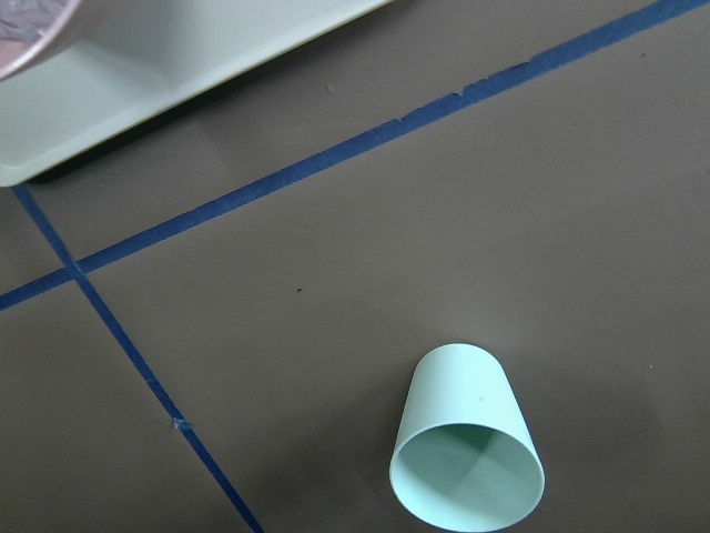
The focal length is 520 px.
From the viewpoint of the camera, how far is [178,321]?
347 millimetres

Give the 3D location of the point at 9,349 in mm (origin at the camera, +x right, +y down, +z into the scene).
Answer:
(-255, 59, 379)

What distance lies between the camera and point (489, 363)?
30.6 centimetres

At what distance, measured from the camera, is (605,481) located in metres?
0.35

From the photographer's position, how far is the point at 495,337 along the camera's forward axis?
318 mm

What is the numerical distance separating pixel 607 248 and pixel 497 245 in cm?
5.9

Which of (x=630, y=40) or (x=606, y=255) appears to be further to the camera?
(x=606, y=255)

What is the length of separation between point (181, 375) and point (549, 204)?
10.56 inches

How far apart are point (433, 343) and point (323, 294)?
76 mm

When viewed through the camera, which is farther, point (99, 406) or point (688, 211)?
point (99, 406)

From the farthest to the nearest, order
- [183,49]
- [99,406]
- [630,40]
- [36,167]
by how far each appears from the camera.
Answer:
[99,406], [36,167], [183,49], [630,40]

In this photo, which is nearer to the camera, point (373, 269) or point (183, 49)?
point (183, 49)

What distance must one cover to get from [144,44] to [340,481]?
31.7 centimetres

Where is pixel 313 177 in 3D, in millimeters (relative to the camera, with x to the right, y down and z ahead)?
(-24, -52, 292)

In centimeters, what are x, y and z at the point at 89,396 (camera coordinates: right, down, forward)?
(-20.0, 9.6, 38.8)

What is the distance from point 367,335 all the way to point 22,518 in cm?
38.3

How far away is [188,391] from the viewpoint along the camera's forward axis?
371 mm

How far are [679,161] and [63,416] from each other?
44.9 cm

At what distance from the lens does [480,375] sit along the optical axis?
0.938 ft

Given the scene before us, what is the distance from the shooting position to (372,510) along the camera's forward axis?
0.40 m

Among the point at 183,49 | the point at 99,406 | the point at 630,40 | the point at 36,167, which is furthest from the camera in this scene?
the point at 99,406

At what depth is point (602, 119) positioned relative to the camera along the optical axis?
0.846 ft

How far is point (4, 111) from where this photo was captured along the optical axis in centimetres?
29.9
